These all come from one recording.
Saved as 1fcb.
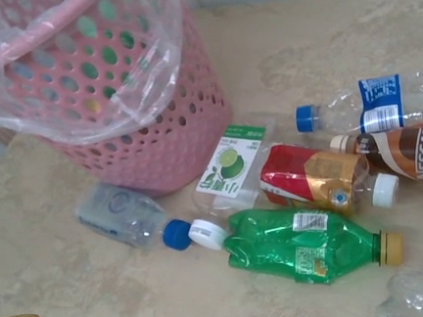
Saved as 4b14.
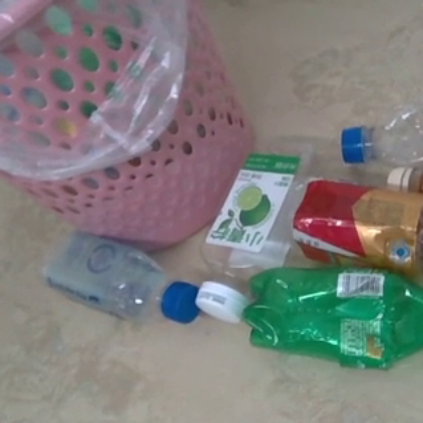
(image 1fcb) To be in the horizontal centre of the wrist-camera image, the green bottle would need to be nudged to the left.
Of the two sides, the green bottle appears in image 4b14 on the right.
